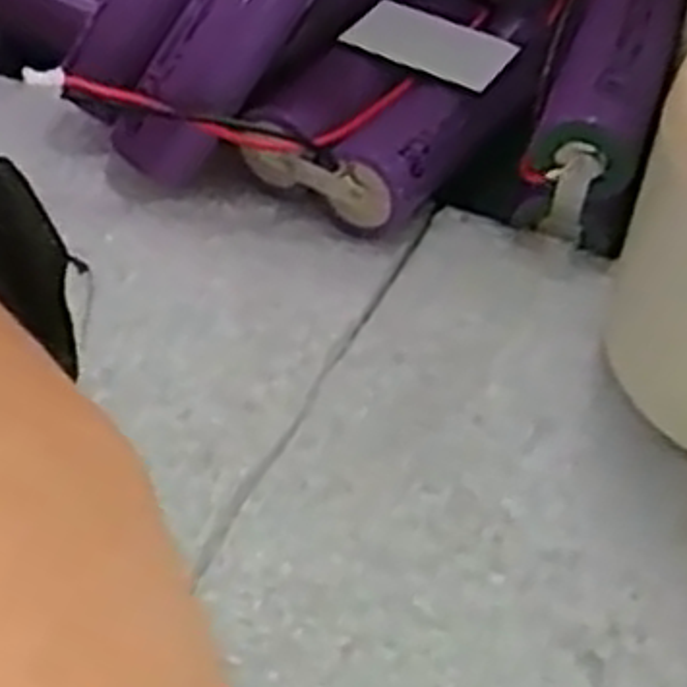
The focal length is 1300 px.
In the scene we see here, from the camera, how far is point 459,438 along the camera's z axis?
20.9 centimetres

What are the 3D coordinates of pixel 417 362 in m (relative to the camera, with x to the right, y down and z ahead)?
(0.012, 0.003, 0.218)

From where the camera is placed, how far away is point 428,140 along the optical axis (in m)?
0.235

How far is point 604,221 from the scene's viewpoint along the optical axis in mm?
233

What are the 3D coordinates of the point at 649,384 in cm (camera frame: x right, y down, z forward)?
(4.8, 0.6, 20.8)

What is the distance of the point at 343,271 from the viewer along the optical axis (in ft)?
0.751

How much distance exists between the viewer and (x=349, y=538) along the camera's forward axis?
0.641 ft

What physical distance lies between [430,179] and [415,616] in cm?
8.4

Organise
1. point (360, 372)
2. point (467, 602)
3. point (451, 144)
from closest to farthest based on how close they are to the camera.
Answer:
point (467, 602) → point (360, 372) → point (451, 144)

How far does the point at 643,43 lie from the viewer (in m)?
0.234

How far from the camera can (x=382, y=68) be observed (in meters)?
0.246

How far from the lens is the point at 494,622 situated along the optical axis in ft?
0.622

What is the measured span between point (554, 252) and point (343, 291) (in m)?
0.041

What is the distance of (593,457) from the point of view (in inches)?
8.22

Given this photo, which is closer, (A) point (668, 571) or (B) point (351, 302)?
(A) point (668, 571)

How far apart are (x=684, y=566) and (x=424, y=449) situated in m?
0.042

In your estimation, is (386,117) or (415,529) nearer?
(415,529)

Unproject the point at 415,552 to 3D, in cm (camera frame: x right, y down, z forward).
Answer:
(1.1, 3.1, 19.5)

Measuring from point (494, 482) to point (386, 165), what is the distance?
59 mm

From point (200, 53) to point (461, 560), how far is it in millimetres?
99

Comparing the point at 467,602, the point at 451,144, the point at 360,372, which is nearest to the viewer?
the point at 467,602

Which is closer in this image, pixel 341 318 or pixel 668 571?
pixel 668 571
